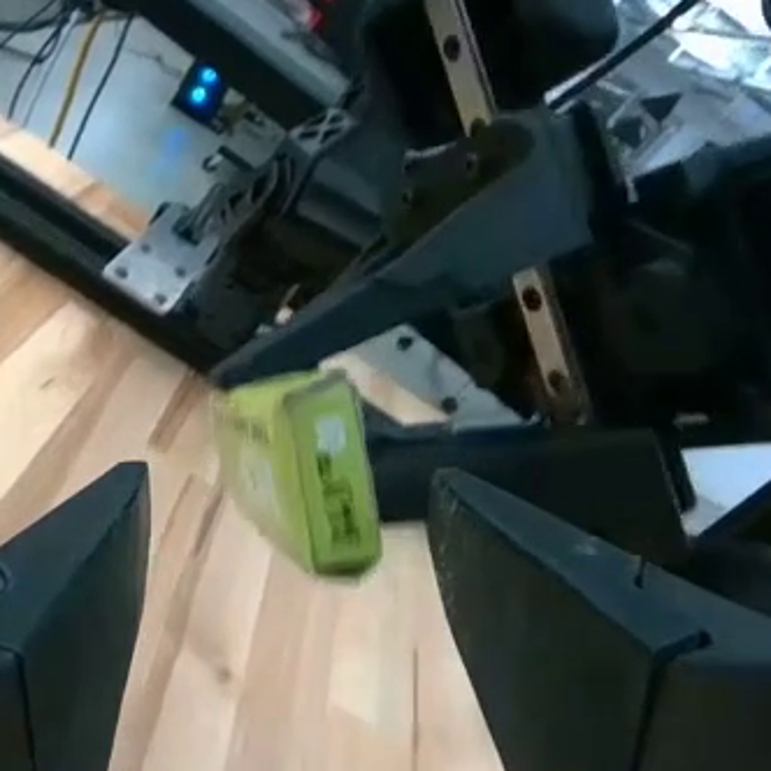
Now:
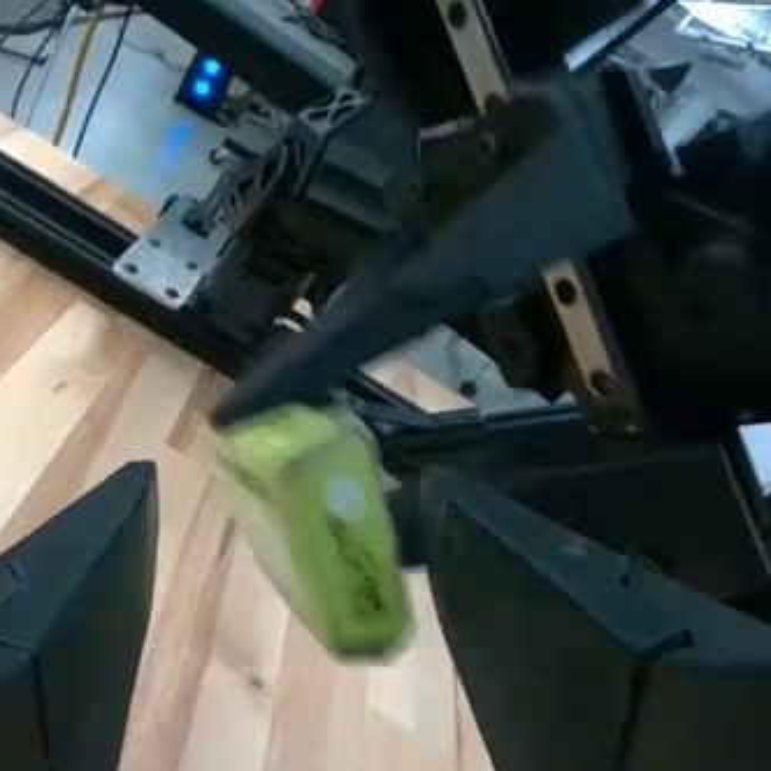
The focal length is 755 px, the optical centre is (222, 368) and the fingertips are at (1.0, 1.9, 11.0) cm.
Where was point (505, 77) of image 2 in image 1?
[490, 105]
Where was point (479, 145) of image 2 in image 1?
[463, 162]
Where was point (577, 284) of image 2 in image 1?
[541, 292]
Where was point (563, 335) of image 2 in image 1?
[527, 339]
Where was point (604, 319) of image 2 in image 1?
[563, 323]
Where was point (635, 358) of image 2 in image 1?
[586, 357]
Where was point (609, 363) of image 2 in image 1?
[565, 364]
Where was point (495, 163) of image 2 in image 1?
[477, 178]
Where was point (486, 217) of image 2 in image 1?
[466, 223]
